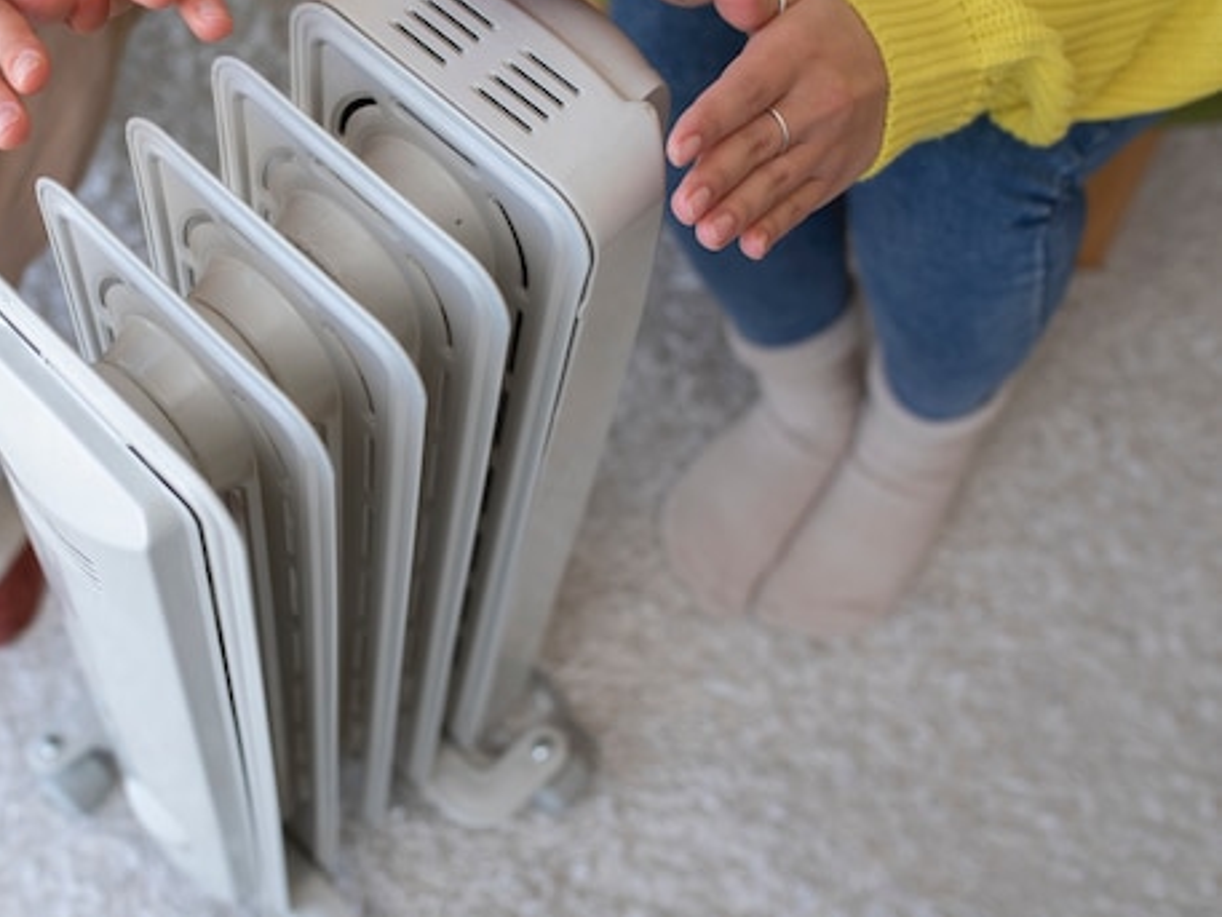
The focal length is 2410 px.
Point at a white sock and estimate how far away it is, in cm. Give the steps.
Location: (766, 466)
Opposite edges: (693, 594), (854, 311)
Span in pixels = sqrt((854 - 693)^2 + (594 - 311)^2) = 326 px
True span: about 21.0 cm
Depth = focal length * true span / span in pixels = 2410 * 21.0 / 326 = 155.2 cm
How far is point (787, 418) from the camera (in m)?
1.54
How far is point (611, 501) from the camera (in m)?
1.60
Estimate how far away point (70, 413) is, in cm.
95.5
